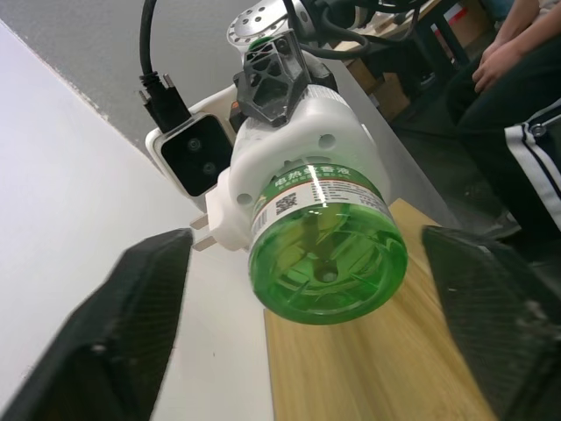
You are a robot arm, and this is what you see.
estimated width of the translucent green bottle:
43 mm
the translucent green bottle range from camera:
102 mm
